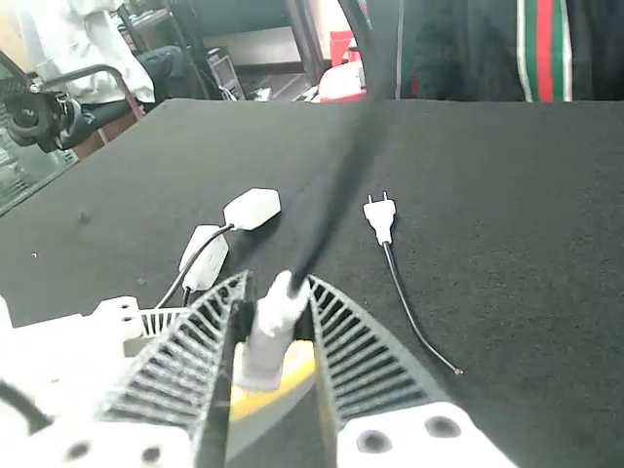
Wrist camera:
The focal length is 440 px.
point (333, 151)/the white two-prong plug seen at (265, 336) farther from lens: point (333, 151)
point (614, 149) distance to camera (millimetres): 326
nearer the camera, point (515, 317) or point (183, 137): point (515, 317)
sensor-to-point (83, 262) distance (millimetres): 435
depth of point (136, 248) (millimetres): 426
